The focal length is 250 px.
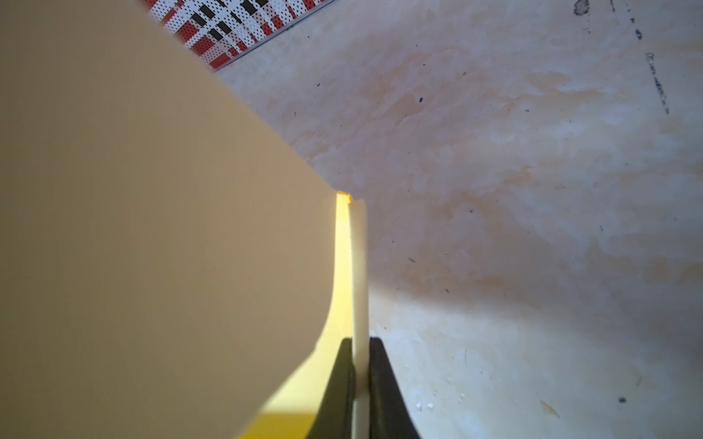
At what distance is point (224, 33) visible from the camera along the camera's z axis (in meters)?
0.504

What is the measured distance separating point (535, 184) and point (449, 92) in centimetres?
10.7

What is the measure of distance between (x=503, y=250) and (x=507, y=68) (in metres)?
0.141

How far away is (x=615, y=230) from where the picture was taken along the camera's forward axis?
0.471 ft

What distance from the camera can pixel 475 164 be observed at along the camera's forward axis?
0.640 ft

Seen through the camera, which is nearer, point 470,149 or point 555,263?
point 555,263

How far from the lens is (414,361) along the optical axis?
0.181m

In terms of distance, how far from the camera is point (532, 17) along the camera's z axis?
0.202 m

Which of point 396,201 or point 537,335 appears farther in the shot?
point 396,201

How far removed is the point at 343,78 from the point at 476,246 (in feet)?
0.797

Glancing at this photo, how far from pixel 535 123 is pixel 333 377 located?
0.673 ft

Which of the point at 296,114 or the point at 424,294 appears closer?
the point at 424,294

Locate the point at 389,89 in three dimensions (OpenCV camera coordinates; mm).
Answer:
(36, -124, 263)

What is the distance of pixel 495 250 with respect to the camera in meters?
0.173

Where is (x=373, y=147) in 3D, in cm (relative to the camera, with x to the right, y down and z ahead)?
(1.8, -6.4, 25.3)

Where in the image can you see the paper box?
[152,228]

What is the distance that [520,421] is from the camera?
0.471 feet

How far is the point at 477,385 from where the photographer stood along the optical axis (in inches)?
6.24
